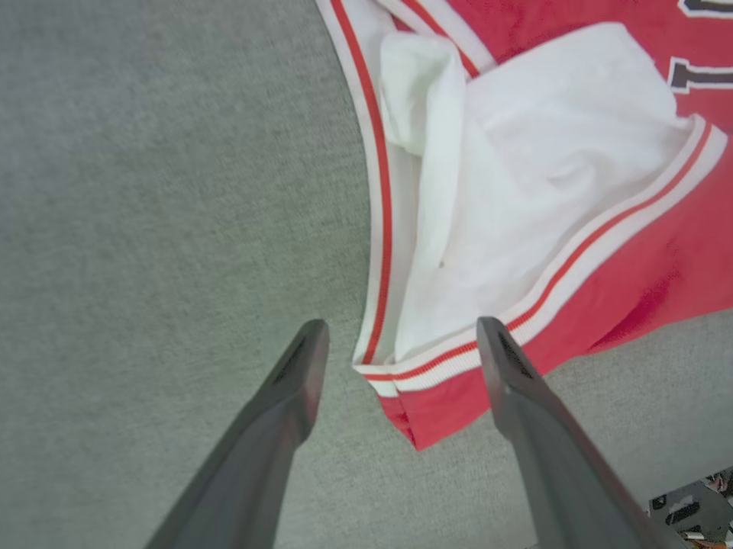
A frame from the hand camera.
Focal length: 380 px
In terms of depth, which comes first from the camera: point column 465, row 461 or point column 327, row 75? Point column 327, row 75 sits closer.
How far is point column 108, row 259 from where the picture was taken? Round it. Approximately 0.14 m.
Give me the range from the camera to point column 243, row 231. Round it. Estimated at 0.14 m.
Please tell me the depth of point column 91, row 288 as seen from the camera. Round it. Point column 91, row 288 sits about 0.14 m away.
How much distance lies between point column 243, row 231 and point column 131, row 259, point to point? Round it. Approximately 0.04 m.
